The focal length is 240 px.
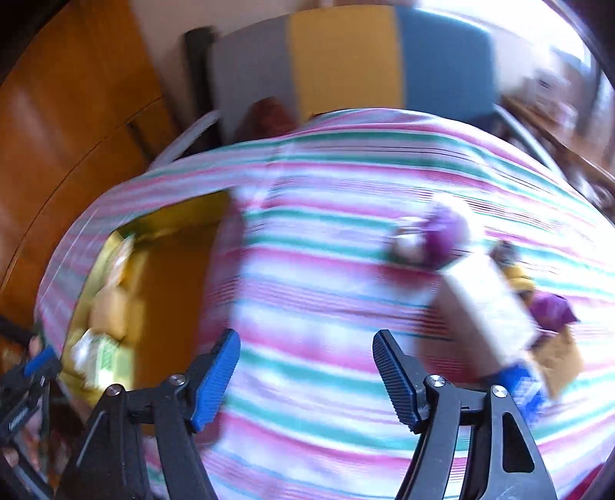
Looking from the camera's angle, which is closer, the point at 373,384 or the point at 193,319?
the point at 373,384

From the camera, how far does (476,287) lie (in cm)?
15.9

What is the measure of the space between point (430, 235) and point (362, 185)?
14.6 centimetres

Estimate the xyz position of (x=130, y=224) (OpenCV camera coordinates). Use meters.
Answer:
(-0.296, -0.075, 0.313)

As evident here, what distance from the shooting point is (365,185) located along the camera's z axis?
314 mm

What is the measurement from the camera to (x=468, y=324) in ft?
0.505

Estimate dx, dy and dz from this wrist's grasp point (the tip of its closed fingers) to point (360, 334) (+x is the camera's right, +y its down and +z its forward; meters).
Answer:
(0.049, 0.024, 0.077)

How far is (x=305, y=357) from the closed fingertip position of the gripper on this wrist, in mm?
83

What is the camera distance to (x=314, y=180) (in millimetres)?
336

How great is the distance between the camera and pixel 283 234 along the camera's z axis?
286 mm

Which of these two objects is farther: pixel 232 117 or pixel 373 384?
pixel 232 117

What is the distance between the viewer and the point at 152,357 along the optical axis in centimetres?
22.5

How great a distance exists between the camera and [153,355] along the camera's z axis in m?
0.225

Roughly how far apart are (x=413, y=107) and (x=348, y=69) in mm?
261

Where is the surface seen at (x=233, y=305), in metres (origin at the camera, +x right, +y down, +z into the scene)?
(-0.076, 0.038, 0.237)

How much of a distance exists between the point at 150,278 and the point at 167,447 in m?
0.319

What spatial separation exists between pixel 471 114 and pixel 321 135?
66.8 cm

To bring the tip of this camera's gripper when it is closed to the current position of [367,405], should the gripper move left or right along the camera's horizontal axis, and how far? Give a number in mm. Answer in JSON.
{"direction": "right", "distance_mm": 50}

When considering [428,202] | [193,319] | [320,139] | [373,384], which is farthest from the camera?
[320,139]

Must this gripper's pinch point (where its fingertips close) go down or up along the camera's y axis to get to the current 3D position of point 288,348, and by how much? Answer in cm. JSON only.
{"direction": "down", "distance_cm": 3.6}

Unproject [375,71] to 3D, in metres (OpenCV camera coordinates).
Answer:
(0.235, -0.667, 0.564)

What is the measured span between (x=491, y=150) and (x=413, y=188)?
0.197 meters

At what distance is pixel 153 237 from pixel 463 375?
46.4 cm

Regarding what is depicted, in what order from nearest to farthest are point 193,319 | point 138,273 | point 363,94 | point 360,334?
point 360,334 → point 193,319 → point 138,273 → point 363,94

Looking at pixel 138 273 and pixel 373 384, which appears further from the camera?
pixel 138 273

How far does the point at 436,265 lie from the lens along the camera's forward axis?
22.6 cm

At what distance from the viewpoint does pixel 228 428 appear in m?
0.168
